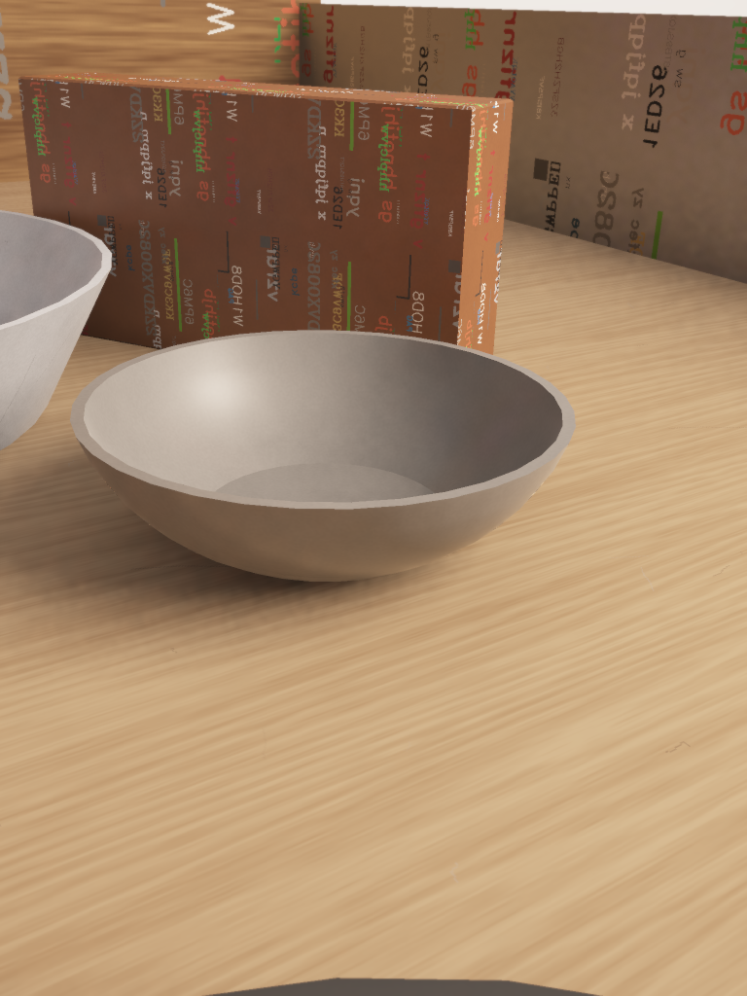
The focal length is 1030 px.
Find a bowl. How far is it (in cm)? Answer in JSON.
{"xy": [322, 447], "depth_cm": 29.6}
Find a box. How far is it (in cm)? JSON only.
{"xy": [274, 204], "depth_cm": 35.1}
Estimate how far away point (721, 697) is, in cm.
20.4
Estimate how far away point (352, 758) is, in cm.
18.5
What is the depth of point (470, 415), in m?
0.287
